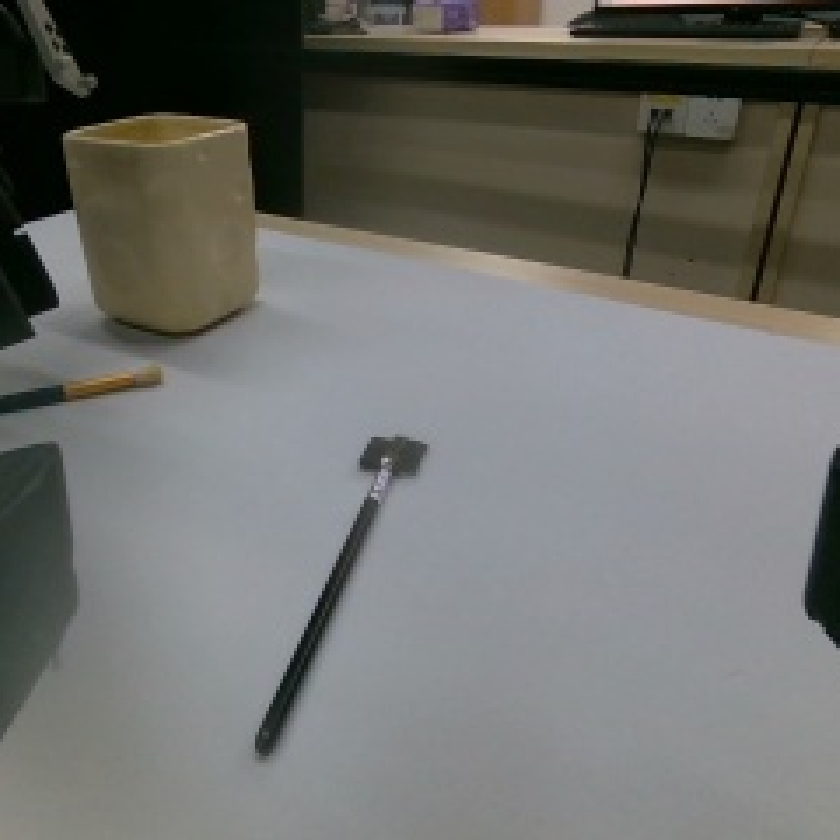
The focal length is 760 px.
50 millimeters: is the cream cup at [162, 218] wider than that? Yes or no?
Yes.
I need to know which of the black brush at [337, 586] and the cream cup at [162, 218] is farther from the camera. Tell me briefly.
Farther: the cream cup
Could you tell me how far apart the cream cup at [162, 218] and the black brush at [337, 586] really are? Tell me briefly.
Roughly 239 millimeters in a straight line.
